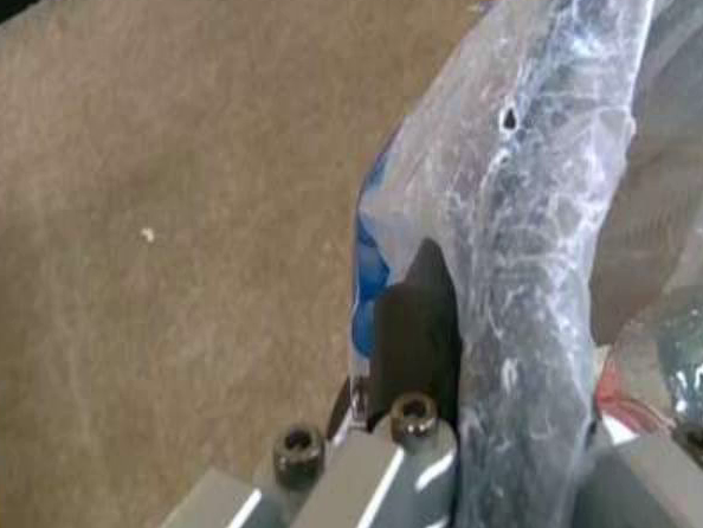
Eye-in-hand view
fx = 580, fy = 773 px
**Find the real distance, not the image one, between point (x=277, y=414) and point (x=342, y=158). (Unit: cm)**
It's about 20 centimetres.

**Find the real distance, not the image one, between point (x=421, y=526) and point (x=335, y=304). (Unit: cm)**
It's about 42 centimetres.

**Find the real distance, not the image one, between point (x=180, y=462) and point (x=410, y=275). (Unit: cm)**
It's about 40 centimetres.

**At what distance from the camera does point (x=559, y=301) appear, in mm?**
Its depth is about 89 millimetres.

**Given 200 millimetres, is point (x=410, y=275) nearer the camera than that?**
Yes

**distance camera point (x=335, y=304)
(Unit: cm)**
Somewhere near 51 centimetres.

